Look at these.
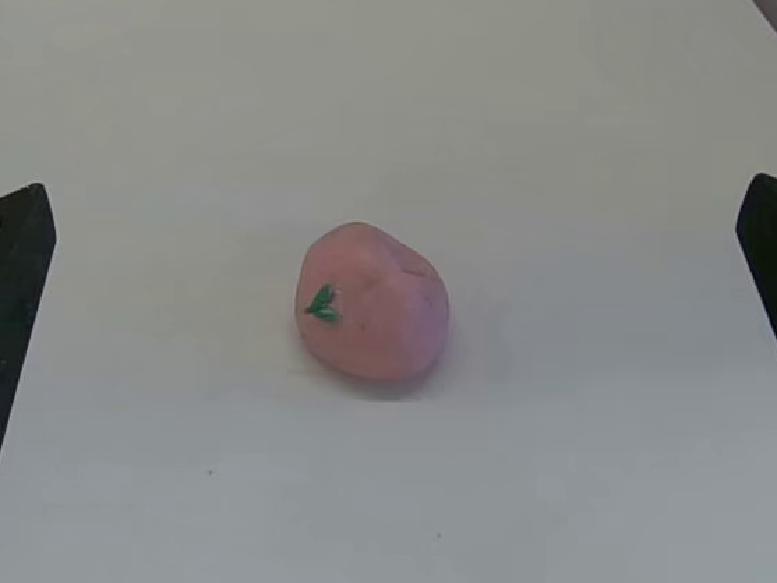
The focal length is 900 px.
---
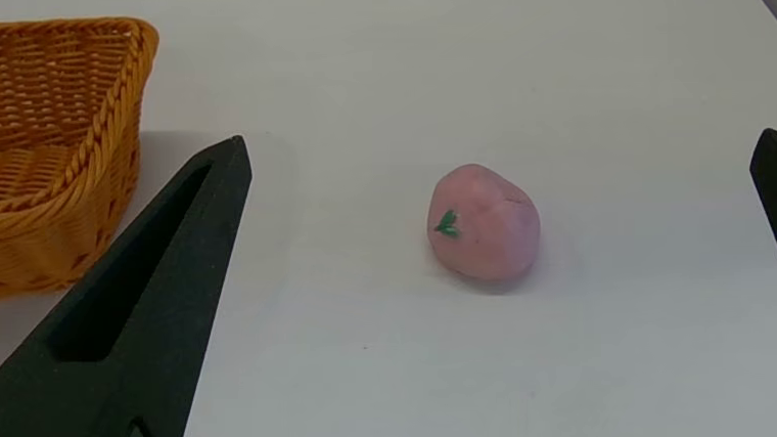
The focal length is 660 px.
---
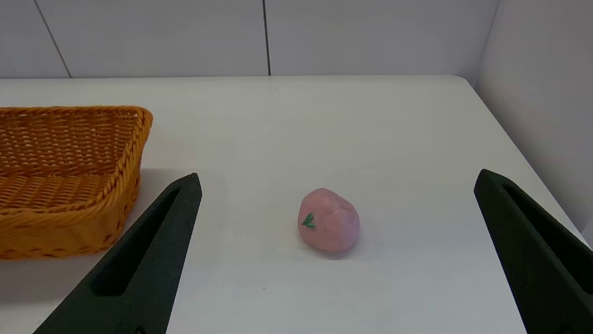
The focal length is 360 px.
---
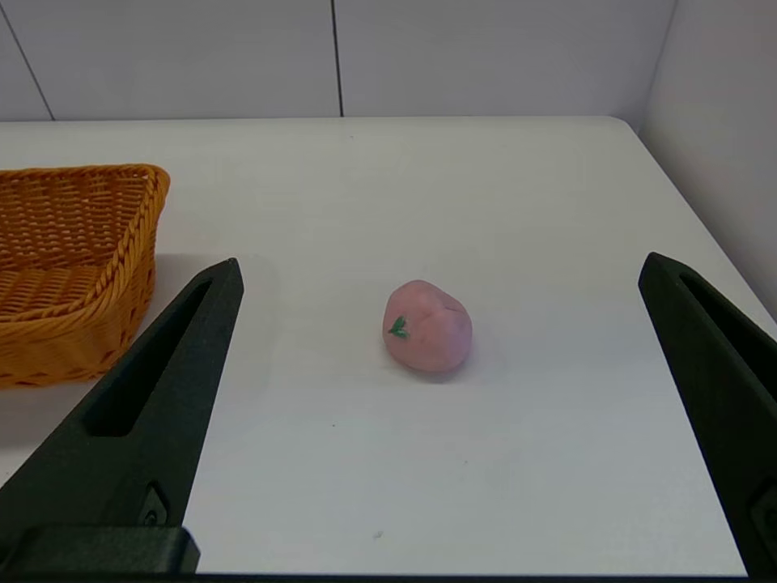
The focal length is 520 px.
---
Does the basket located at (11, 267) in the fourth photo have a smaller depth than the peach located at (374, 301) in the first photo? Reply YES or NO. NO
